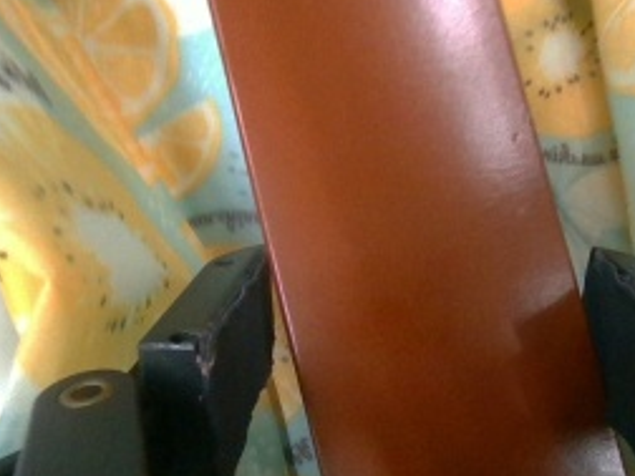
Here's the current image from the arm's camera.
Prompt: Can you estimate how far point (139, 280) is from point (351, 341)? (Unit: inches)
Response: 1.2 inches

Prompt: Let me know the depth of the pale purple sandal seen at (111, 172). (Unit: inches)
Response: no pale purple sandal visible

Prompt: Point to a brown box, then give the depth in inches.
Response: (406, 212), 3.3 inches

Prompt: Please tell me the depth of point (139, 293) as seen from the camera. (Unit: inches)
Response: 3.0 inches

